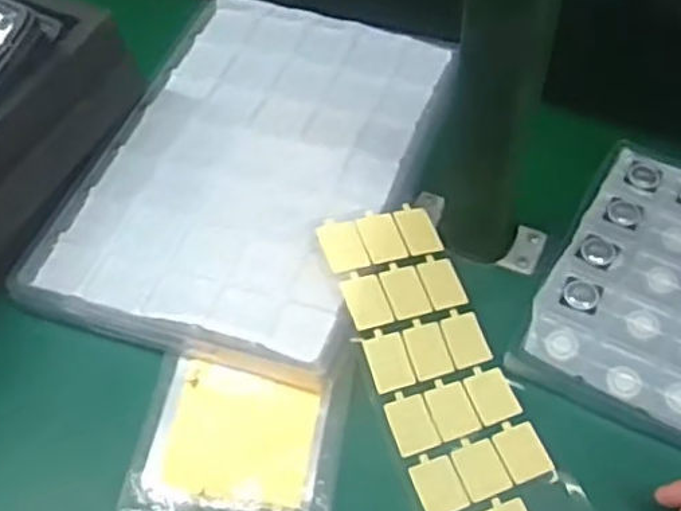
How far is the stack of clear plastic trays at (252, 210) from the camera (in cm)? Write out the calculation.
Endpoints: (313, 12), (154, 349)
True size ≈ 27.3 cm
Size in the image = √((313 - 154)² + (349 - 12)²) = 373 px
Focal length ≈ 810 px
Depth = focal length · true size / size in the image = 810 · 27.3 / 373 = 59.3 cm
